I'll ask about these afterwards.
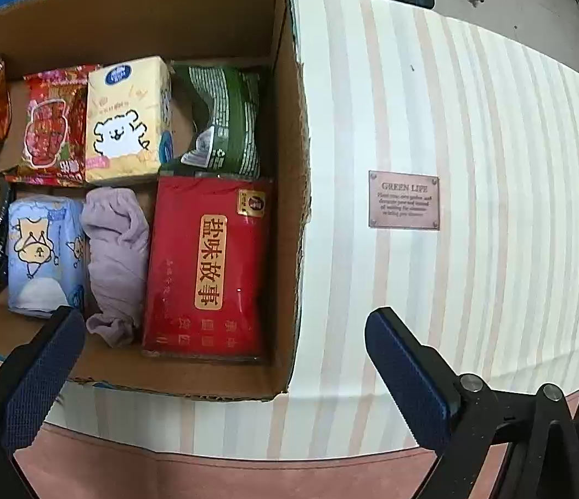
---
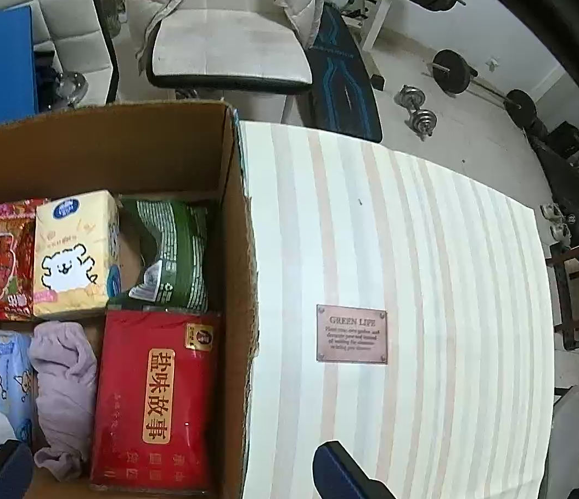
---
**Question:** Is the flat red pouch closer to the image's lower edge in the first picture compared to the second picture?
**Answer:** No.

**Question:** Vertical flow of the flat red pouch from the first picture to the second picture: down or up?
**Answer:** Down.

